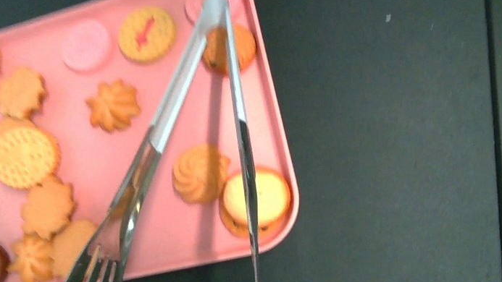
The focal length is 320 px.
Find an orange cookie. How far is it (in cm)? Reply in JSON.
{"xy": [20, 90], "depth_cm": 24.6}
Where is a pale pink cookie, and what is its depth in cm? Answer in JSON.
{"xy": [87, 45], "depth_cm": 25.4}
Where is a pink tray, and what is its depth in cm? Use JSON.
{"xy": [182, 237], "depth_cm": 21.4}
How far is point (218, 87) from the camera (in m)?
0.231
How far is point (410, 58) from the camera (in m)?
0.216
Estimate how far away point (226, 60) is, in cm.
22.7
